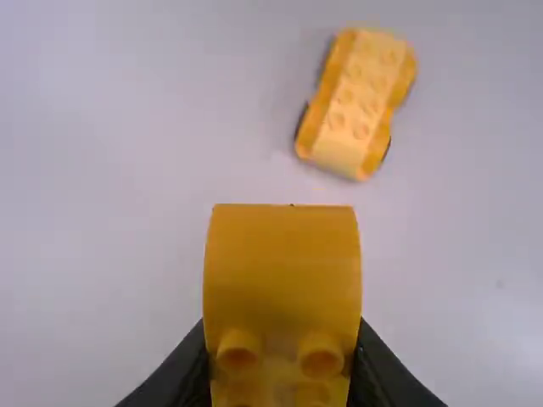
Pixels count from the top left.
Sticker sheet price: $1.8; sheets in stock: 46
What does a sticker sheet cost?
$1.8
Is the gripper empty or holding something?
holding something
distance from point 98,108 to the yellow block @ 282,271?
Approximately 234 millimeters.
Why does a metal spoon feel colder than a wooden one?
Metal conducts heat away from your hand faster than wood does.
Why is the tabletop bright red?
The surface isn't red; it's a pale greyish white.
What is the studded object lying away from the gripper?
a yellow toy block
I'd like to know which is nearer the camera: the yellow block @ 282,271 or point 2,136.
The yellow block @ 282,271.
